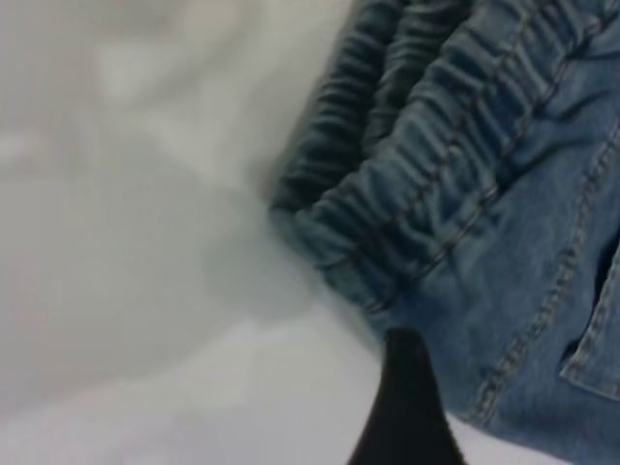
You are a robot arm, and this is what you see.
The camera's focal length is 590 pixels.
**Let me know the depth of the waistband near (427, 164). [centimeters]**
about 18.0 cm

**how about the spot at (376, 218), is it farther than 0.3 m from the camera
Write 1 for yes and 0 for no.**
0

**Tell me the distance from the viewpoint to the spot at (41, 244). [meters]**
about 0.150 m

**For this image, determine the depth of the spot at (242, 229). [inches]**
about 6.9 in

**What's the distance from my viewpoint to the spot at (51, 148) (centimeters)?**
about 14.7 cm

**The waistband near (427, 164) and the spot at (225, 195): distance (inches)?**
about 2.4 in

